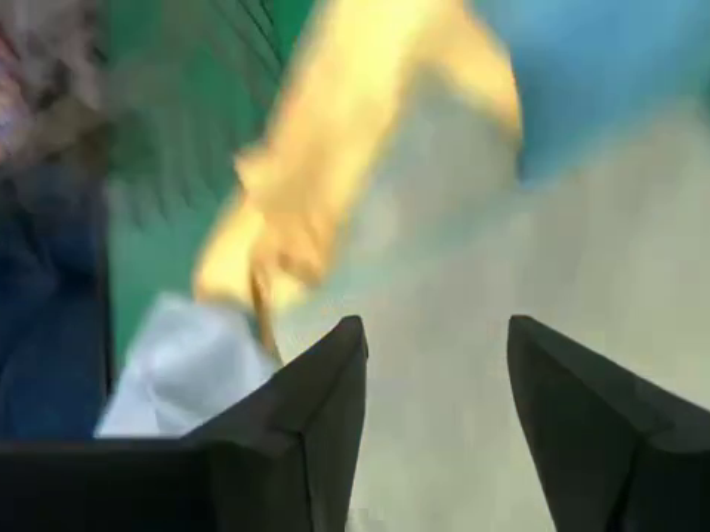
Q: I'm trying to figure out how much farther back the point at (x=181, y=157) is than the point at (x=681, y=367). Any idea? Round it. Don't use digits.
A: six inches
Q: Estimate the distance between the camera and the point at (x=178, y=40). Round it. Don't use digits.
A: fourteen inches
Q: What's the depth of the point at (x=564, y=309) in this frame? Round it. Don't use digits.
A: nine inches
Q: Find the distance between the point at (x=701, y=183) and the camera. Round it. Don't use digits.
A: eight inches
Q: Is the point at (x=234, y=417) further back in the scene than the point at (x=298, y=90)?
A: no
